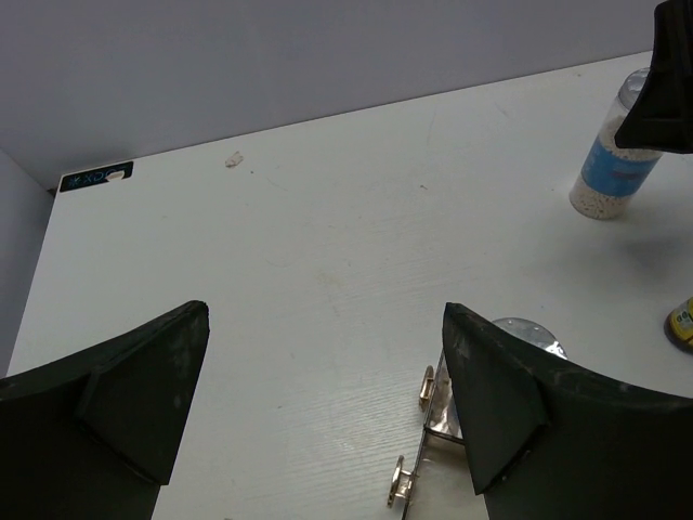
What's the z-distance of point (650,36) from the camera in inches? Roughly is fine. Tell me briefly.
The depth is 23 inches.

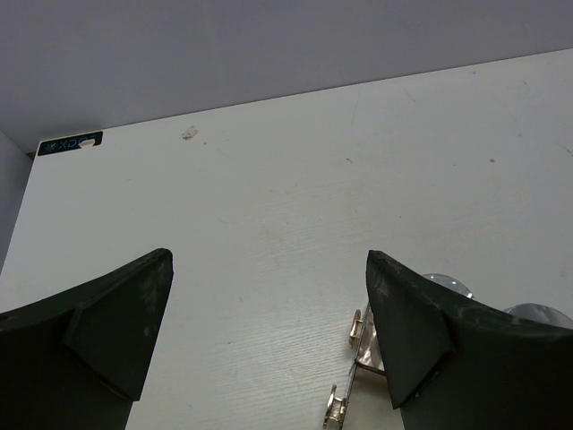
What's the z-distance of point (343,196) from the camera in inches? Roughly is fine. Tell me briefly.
The depth is 19 inches.

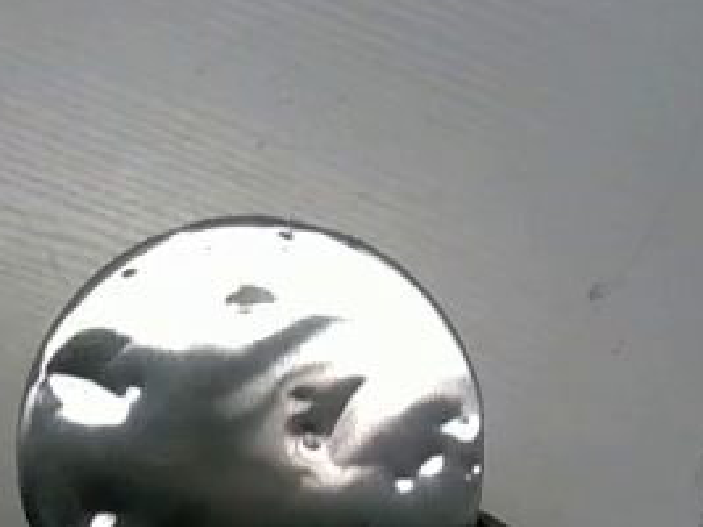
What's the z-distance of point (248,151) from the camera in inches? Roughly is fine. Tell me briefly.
The depth is 11 inches.

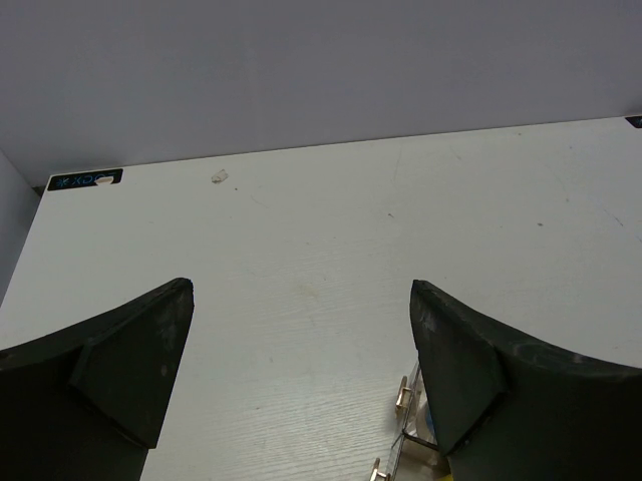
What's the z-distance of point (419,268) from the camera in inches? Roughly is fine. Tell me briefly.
The depth is 20 inches.

